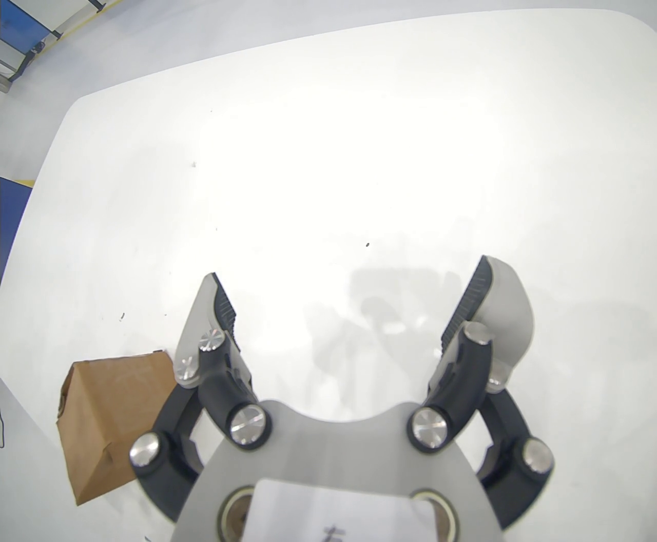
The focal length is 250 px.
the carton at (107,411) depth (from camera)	16.3 cm
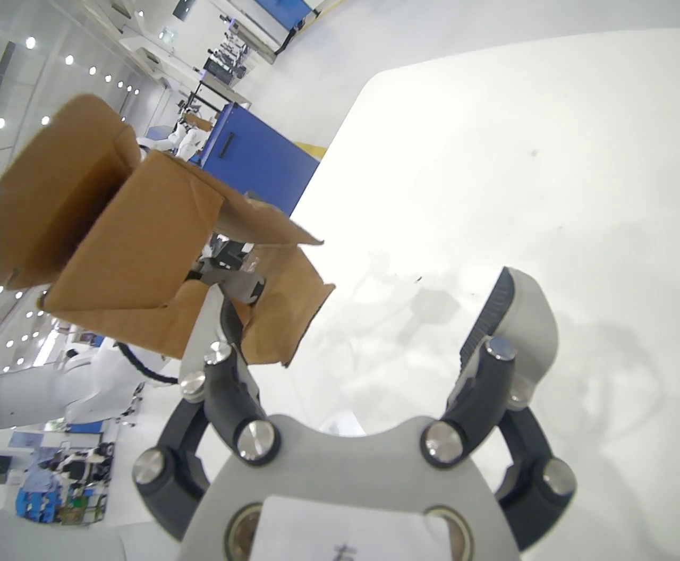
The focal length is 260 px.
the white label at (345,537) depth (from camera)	4.1 cm
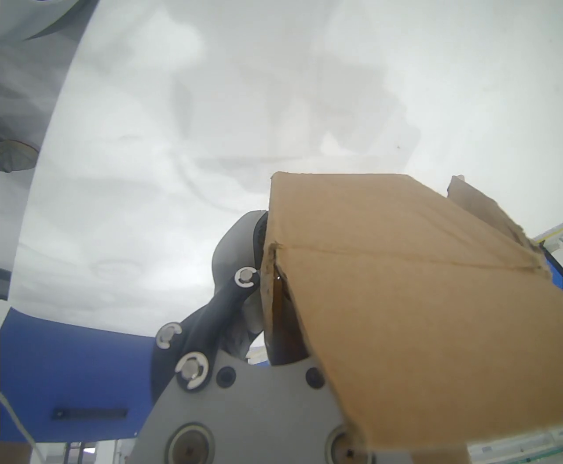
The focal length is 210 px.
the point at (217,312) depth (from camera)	7.6 cm
